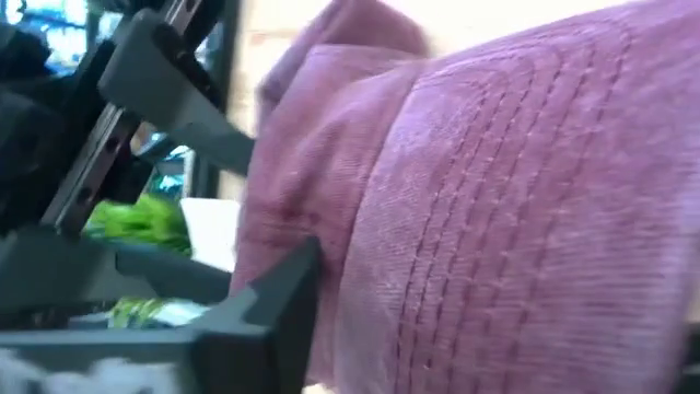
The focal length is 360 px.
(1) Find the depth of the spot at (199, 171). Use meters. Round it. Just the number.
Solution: 0.45
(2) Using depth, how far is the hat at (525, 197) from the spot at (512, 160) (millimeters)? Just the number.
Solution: 8
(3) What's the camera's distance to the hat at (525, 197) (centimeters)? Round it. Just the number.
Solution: 7
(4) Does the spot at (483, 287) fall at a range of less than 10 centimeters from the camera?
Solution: Yep.
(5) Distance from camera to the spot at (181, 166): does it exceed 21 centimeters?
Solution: Yep.
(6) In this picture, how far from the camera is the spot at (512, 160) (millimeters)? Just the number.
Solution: 71
